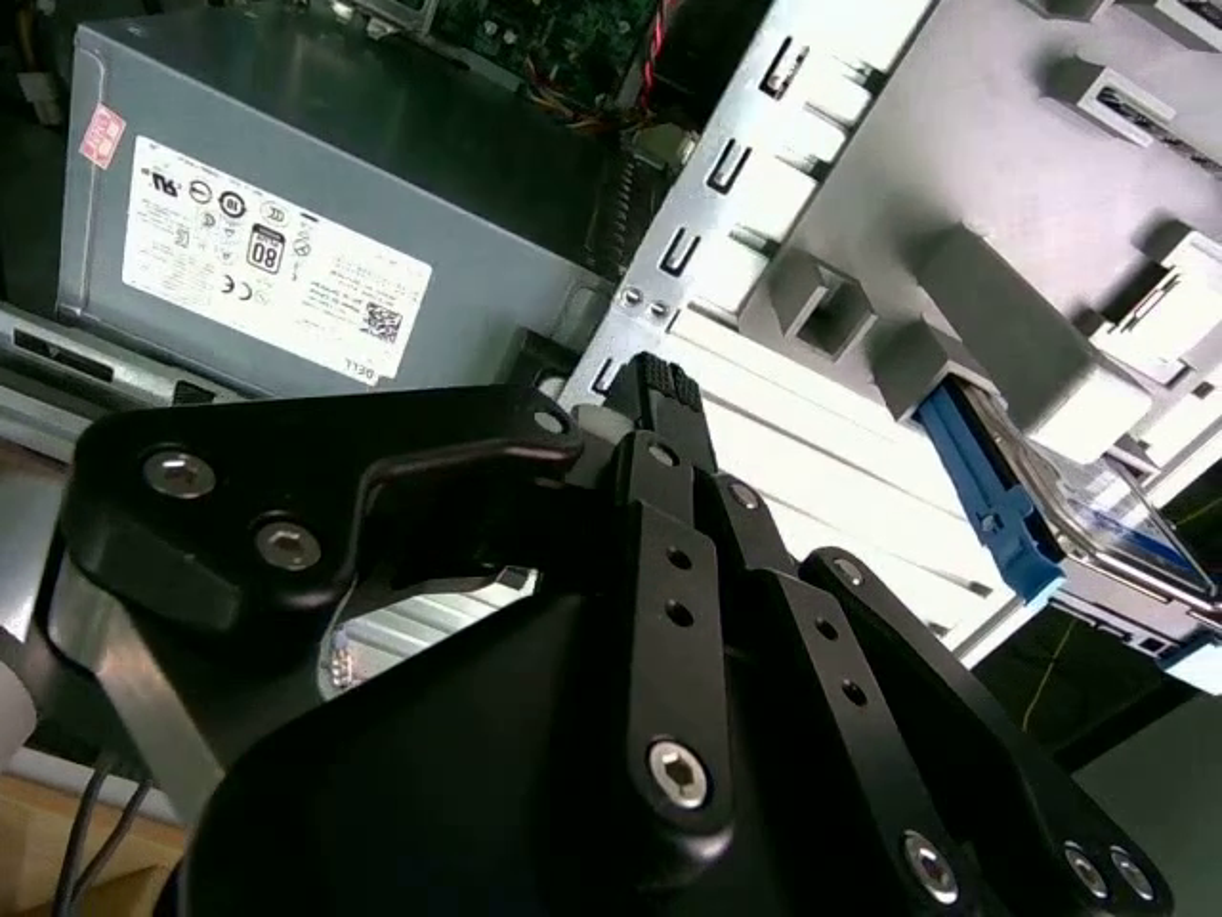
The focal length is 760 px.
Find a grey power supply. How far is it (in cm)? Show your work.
Pixel: (287, 213)
Opposite edges: (67, 185), (593, 220)
Size in pixels = sqrt((593 - 67)^2 + (220 - 185)^2) = 527 px
Actual size: about 13.9 cm
Distance = focal length * actual size / size in pixels = 760 * 13.9 / 527 = 20.0 cm
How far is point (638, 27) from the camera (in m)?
0.285
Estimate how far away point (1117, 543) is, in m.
0.268
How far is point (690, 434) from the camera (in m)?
0.141
